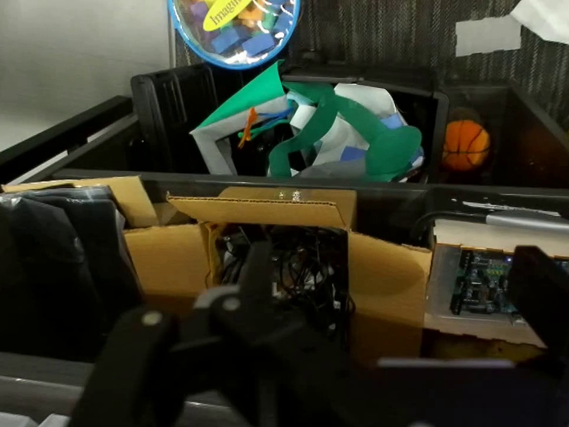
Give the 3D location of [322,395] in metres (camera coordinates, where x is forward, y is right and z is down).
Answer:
(0.078, 0.007, 0.033)

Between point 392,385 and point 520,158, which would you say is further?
point 520,158

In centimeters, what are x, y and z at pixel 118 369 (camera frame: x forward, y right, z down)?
(9.1, -3.4, 3.2)

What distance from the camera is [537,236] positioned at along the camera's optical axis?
496 mm

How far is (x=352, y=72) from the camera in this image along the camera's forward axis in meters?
0.951

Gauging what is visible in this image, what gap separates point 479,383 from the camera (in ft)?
0.286

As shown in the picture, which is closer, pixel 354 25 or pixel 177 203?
pixel 177 203

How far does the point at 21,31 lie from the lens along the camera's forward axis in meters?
1.617

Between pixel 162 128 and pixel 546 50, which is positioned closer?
pixel 162 128

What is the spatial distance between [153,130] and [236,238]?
0.514 m

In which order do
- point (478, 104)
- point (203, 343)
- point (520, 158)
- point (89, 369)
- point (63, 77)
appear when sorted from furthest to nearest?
point (63, 77)
point (478, 104)
point (520, 158)
point (89, 369)
point (203, 343)

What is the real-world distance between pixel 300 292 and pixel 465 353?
0.816 feet

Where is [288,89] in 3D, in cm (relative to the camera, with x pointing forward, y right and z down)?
(91.1, 0.9, -26.0)

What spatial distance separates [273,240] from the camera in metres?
0.645

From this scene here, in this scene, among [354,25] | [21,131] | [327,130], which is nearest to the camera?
[327,130]

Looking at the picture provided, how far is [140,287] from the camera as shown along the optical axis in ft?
2.374

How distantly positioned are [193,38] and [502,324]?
0.938 m

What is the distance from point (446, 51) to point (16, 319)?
1.254 meters

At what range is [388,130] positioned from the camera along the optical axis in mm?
896

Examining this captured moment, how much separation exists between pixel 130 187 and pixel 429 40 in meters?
1.010

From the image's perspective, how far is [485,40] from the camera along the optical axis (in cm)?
123.5

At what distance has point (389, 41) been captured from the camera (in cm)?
130.0

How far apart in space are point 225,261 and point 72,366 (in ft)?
1.070
